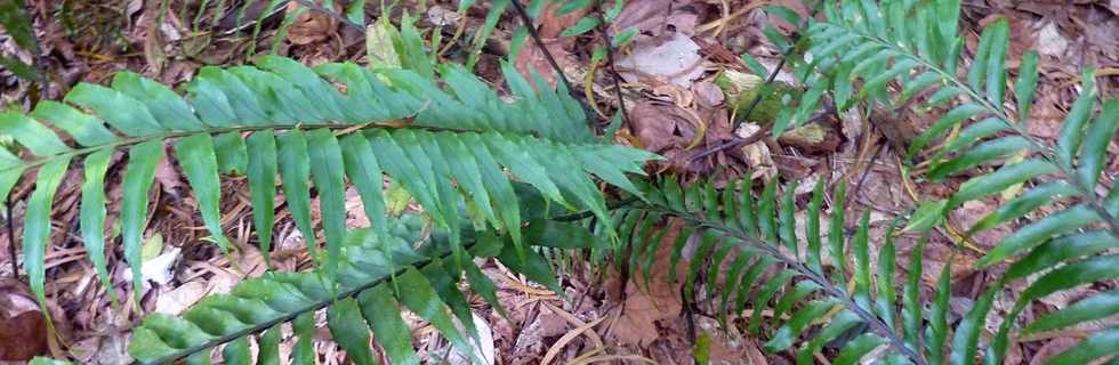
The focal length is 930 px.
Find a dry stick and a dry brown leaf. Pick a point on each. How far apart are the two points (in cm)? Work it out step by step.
Dry stick: pixel (11, 237), depth ≈ 56.5 cm
Dry brown leaf: pixel (650, 301), depth ≈ 57.6 cm
Difference in the image plane ≈ 38.9 cm
Depth difference = 57.6 − 56.5 = 1.1 cm
Distance = √(difference in the image plane² + depth difference²) = √(38.9² + 1.1²) = 38.9 cm
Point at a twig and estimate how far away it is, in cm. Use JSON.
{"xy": [755, 136], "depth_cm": 61.6}
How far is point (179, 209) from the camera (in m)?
0.659
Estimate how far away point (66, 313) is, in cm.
61.9
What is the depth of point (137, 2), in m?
0.779
